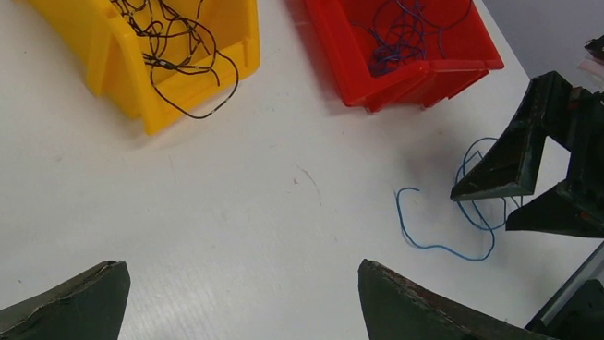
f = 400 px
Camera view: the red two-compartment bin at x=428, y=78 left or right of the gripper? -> right
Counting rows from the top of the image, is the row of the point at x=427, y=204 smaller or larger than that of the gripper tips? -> smaller
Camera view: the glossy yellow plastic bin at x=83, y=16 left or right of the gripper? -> left
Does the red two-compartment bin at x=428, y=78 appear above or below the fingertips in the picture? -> above
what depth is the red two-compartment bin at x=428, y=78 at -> ~13.9 in
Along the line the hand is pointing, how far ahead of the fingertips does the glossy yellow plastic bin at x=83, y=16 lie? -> ~6.6 in
